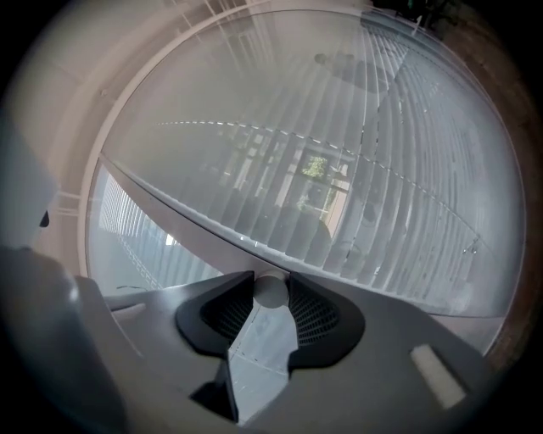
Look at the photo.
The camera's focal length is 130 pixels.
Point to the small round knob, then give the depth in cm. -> <272, 293>, 9.3 centimeters
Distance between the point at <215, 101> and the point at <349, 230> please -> The direct distance between the point at <215, 101> and the point at <349, 230> works out to 25.9 centimeters.
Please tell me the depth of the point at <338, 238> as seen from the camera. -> The point at <338, 238> sits 10.9 centimeters from the camera.
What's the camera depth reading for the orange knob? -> I don't see the orange knob anywhere in the frame.
